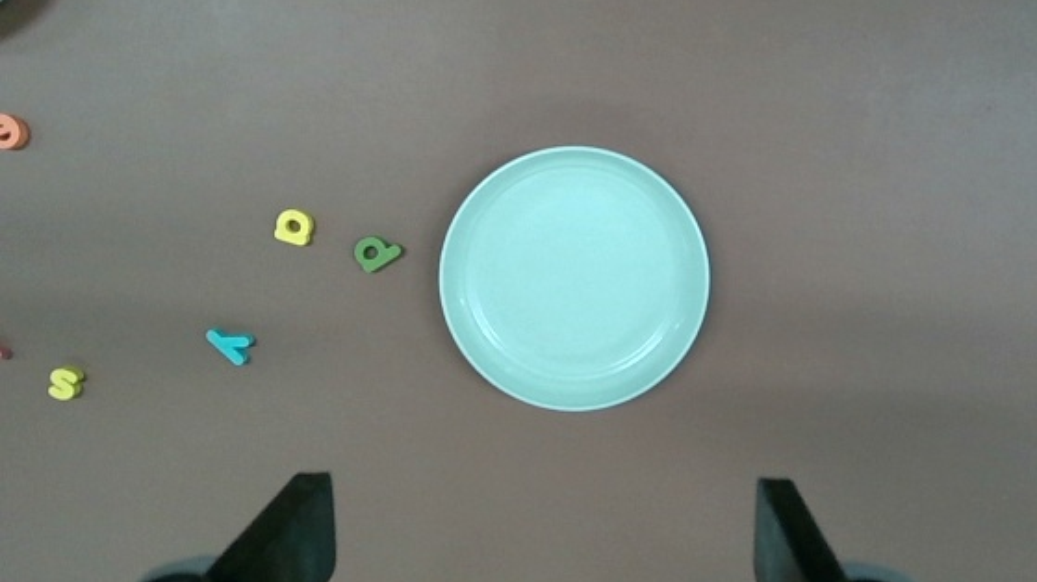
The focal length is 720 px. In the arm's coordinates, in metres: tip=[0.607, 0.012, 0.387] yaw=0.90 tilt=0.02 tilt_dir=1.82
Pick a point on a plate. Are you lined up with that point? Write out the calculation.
Plate: pixel (576, 258)
Where the gripper would land: (574, 259)
Error right in the picture ≈ 0.001 m
Error up in the picture ≈ 0.000 m
Picture right, in the arm's axes = (cos(yaw), sin(yaw)) = (cos(0.90), sin(0.90)) = (0.622, 0.783)
Picture up, in the arm's axes = (-sin(yaw), cos(yaw)) = (-0.783, 0.622)
Move = error right * picture right + error up * picture up = 0.001 * (0.622, 0.783) + 0.000 * (-0.783, 0.622) = (0.001, 0.001) m
New position = tip + move = (0.607, 0.012) + (0.001, 0.001) = (0.608, 0.013) m
Length of the move = sqrt(0.001^2 + 0.001^2) = 0.001 m
Lined up (within 0.02 m)? 0.001 < 0.02, so yes
